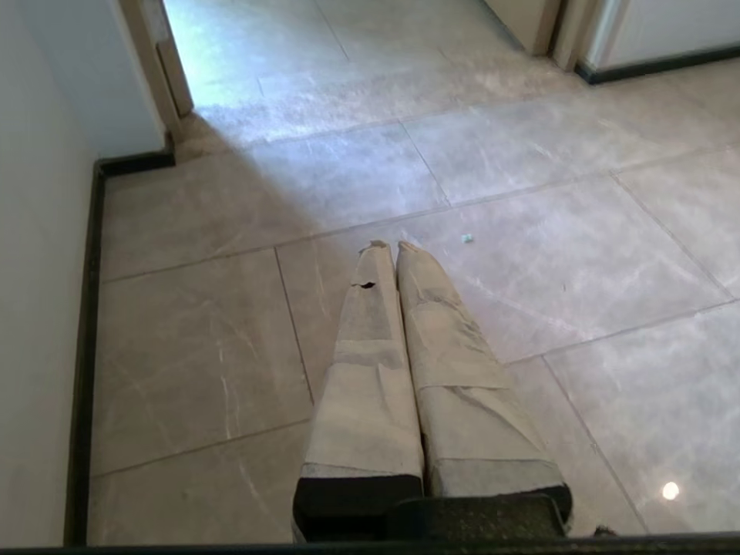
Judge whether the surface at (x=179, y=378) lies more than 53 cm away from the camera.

Yep.

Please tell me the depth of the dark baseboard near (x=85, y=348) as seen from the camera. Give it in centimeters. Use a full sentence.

Relative to the camera, the dark baseboard near (x=85, y=348) sits at a depth of 87.9 cm.

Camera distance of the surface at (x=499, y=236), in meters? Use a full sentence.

Looking through the camera, the surface at (x=499, y=236) is about 1.099 m away.

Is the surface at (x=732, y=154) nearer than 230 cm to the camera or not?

Yep.

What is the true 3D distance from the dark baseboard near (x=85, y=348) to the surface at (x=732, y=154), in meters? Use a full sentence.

From the dark baseboard near (x=85, y=348) to the surface at (x=732, y=154) it is 1.536 m.

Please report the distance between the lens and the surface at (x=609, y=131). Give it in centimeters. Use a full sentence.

In this image, the depth of the surface at (x=609, y=131) is roughly 136.2 cm.

